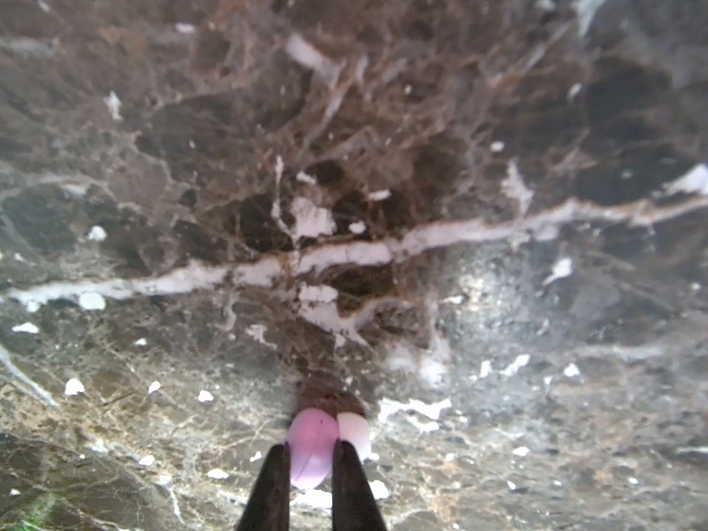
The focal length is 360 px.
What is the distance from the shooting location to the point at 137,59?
2.67 inches

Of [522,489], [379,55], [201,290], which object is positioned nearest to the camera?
[379,55]

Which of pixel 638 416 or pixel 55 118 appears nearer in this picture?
pixel 55 118

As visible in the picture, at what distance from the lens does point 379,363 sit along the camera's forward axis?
0.10 meters

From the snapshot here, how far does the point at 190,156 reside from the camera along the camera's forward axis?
3.00 inches

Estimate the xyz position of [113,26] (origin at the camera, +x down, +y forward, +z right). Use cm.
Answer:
(-4.5, 6.5, -4.8)

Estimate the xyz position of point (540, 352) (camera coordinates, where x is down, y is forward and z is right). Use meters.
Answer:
(0.020, 0.095, 0.044)

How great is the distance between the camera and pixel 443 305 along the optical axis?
0.09 m

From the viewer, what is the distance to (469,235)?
82 millimetres

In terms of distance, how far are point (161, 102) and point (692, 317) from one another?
0.402 feet

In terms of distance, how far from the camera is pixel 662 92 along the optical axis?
0.07 meters

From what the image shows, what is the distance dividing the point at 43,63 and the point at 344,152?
0.219ft

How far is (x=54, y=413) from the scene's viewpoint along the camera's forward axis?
114 mm

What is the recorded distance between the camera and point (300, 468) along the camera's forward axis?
0.313ft

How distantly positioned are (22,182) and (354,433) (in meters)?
0.11

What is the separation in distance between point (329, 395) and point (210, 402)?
0.122 ft

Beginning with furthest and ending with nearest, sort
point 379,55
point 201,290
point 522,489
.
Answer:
1. point 522,489
2. point 201,290
3. point 379,55

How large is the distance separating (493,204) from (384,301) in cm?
3.1

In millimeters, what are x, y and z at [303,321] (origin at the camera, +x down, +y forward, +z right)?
(14, 94, -14)

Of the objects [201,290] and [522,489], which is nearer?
[201,290]

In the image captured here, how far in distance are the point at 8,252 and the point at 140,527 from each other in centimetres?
11.6

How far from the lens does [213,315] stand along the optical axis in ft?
0.31

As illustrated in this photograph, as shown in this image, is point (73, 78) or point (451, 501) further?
point (451, 501)
